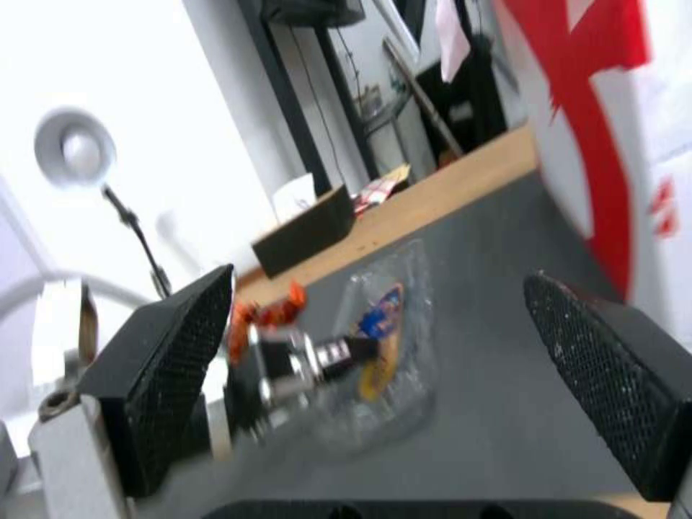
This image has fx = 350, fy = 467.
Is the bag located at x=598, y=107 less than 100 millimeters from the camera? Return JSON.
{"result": false}
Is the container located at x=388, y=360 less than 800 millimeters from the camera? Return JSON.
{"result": true}
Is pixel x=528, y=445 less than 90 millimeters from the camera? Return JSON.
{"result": false}
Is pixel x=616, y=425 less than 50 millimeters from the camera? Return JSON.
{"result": false}
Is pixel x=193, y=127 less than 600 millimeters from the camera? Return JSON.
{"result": false}
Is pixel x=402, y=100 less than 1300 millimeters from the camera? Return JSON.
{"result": false}
